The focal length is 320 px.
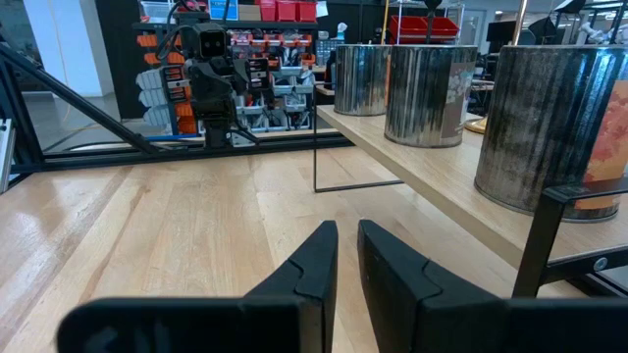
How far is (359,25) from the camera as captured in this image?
15.796 ft

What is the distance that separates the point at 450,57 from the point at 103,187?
1.929ft

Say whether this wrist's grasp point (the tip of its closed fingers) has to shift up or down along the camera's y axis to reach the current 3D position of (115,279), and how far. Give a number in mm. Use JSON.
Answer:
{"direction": "down", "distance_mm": 92}

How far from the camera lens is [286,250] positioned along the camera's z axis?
1.289ft

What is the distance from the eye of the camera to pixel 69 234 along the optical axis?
0.422 m

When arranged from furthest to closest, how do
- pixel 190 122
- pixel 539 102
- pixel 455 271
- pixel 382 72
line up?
pixel 190 122 > pixel 382 72 > pixel 455 271 > pixel 539 102

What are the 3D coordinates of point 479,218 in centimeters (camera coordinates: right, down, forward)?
(9.0, 2.2, 17.3)

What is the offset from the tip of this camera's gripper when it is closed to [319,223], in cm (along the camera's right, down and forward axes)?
(-0.5, 4.5, 34.4)

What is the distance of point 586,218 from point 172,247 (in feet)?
1.325

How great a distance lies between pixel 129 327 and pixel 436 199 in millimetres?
199

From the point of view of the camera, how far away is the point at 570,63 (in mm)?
160

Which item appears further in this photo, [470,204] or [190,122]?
[190,122]

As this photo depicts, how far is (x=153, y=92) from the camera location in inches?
98.98

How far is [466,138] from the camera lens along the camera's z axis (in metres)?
0.322

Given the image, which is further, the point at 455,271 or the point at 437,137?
the point at 455,271

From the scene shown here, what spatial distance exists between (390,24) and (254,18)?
11.297 ft

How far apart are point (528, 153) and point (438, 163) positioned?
8.2 centimetres

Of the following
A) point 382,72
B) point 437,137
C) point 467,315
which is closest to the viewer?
point 467,315

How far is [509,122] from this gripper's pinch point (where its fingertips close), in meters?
0.133

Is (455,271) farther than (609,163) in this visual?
Yes

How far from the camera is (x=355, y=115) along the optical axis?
428mm

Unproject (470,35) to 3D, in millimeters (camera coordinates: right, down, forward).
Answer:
(2555, -2350, 5173)

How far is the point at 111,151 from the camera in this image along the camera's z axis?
688 mm

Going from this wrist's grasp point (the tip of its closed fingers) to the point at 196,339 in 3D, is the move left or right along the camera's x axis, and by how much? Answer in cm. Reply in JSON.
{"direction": "left", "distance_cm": 2.4}

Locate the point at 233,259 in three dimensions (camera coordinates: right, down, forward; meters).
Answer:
(-0.098, 0.096, 0.376)

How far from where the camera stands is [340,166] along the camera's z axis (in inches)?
26.18

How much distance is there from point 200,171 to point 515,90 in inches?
22.75
